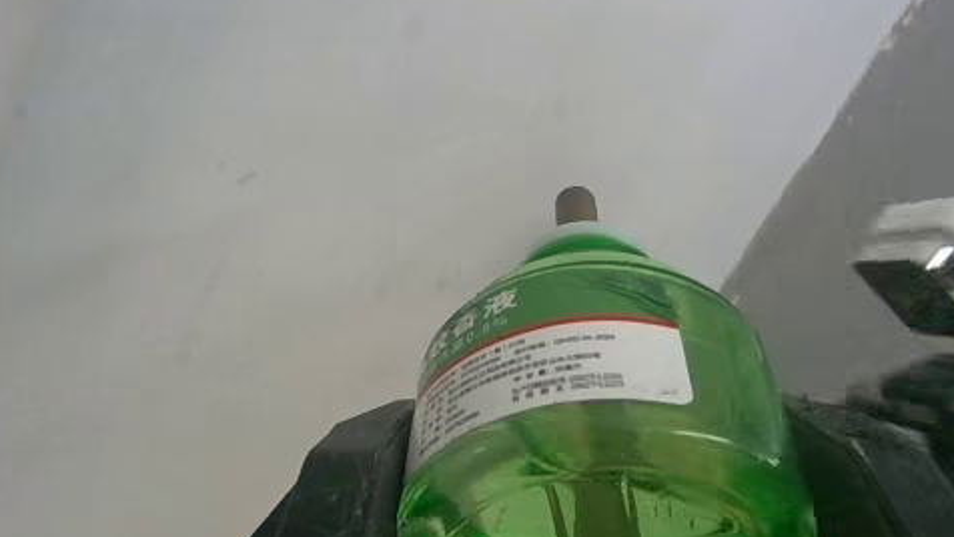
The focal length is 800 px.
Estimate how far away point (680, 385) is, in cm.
7.4
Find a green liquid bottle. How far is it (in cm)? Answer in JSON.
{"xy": [606, 455], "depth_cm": 7.2}
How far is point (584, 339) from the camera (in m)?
0.077
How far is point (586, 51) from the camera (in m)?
0.270
